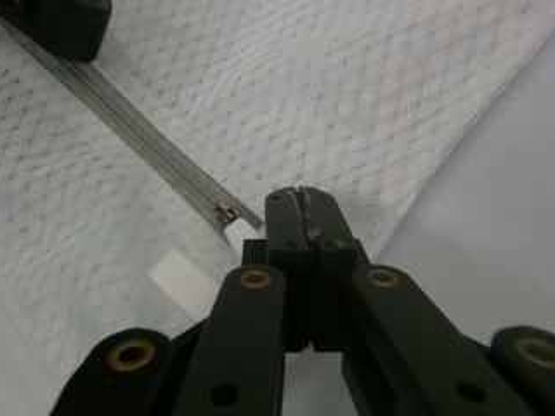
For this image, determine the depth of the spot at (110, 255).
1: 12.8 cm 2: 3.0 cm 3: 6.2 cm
1
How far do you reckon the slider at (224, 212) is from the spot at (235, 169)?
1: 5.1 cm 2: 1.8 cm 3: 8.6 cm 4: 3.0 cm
2
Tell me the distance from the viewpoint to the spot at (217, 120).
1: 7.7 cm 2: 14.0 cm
2
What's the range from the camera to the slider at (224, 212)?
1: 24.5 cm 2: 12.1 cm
2
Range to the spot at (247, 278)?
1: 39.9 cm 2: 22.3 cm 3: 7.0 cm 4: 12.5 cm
3
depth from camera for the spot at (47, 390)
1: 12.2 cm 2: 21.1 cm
1
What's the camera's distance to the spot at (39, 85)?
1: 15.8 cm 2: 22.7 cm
1
